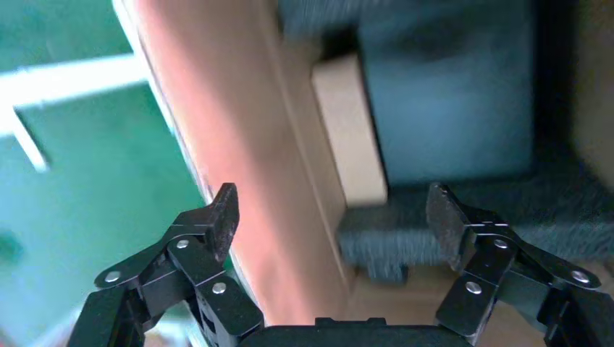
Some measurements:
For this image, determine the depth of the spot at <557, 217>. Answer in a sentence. Looking through the camera, the spot at <557, 217> is about 0.312 meters away.
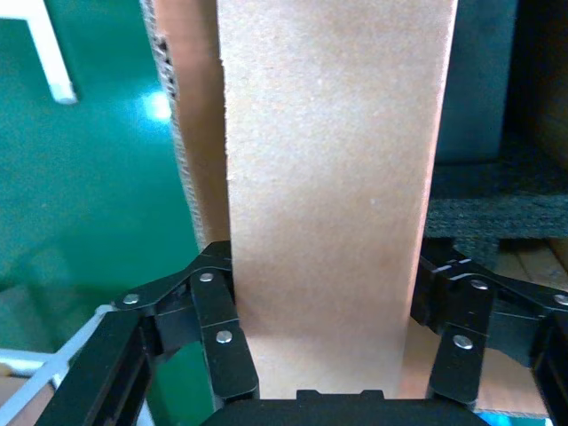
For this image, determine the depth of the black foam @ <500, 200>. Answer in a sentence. Looking through the camera, the black foam @ <500, 200> is about 0.331 meters away.
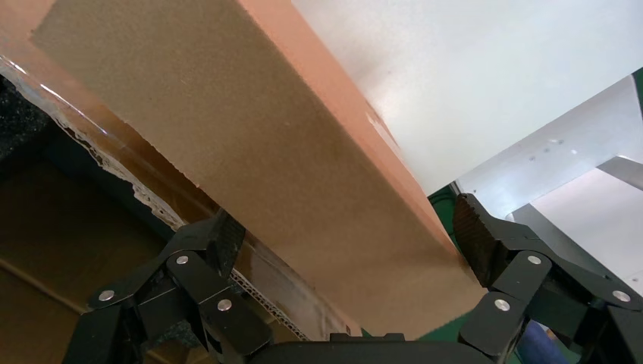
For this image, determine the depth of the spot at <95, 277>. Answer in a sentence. Looking through the camera, the spot at <95, 277> is about 0.406 meters away.
